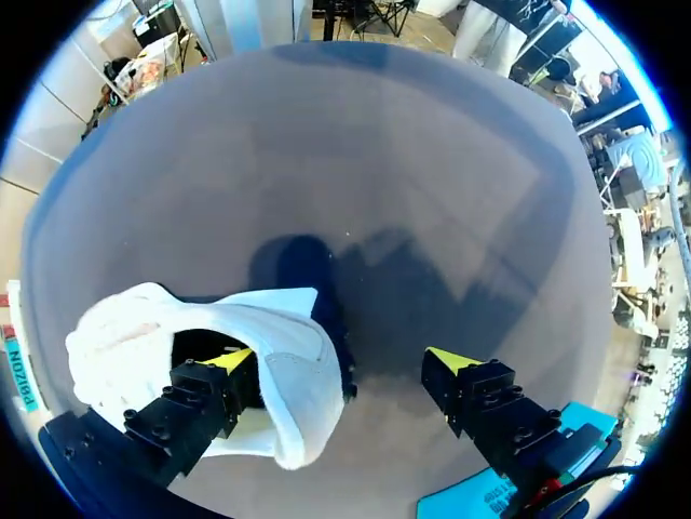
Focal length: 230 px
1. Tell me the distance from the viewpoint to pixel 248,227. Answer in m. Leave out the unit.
0.176
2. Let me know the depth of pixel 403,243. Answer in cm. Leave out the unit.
18.9
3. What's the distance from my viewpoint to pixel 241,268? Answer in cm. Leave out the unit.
17.4
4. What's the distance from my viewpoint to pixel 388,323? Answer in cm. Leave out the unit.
18.3
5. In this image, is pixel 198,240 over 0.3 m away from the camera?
Nope
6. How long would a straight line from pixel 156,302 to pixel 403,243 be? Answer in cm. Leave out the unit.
23.4
